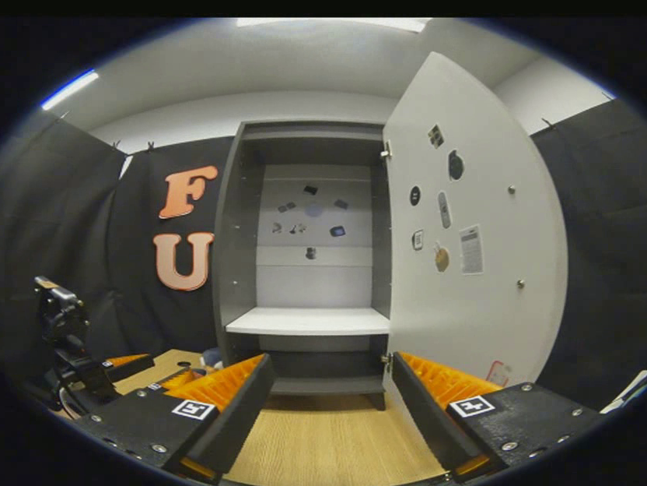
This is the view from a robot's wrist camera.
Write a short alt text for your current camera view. A robot gripper faces an open grey cabinet with stickers inside and on its door.
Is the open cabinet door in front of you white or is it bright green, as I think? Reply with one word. White
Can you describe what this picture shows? An open cabinet with a shelf stands between dark curtains, with two large letters hanging on the left and black and orange gripper fingers in the foreground.
What distance is the spot at column 501, row 115 from the camera at? Roughly is fine. 15 centimeters
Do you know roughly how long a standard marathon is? A marathon is about 42.2 kilometres long.
which of the spot at column 201, row 163 and the spot at column 292, row 384 does the camera see from farther away the spot at column 201, row 163
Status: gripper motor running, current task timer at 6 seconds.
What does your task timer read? 6 seconds
Need to know how much deeper the point at pixel column 328, row 443 is than the spot at column 523, row 265. Roughly is fine. 21 centimeters
